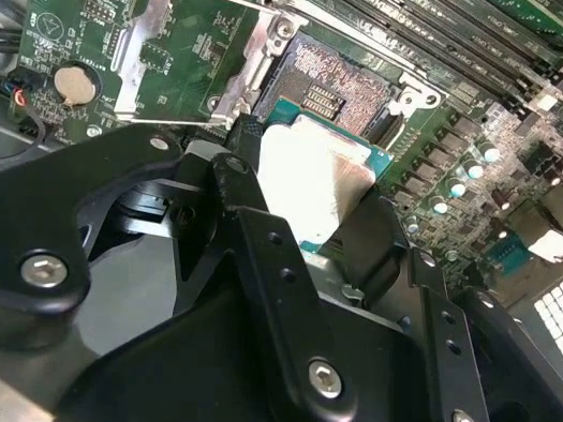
Identify whichever of pixel (x=108, y=393) and pixel (x=559, y=350) lies farther from the camera.
pixel (x=559, y=350)
Quick one: depth of the cpu cover at (x=171, y=46) in m?
approximately 0.200 m
Between pixel (x=526, y=124) and pixel (x=320, y=190), which is at greater depth?
pixel (x=526, y=124)
What is the Euclidean distance between pixel (x=320, y=190) and the cpu cover at (x=171, y=46) in m?
approximately 0.111 m
Is pixel (x=488, y=179) further away from the camera than pixel (x=245, y=361)? Write 1 for yes and 0 for no.
1
Quick one: depth of pixel (x=450, y=131) in m?
approximately 0.221 m
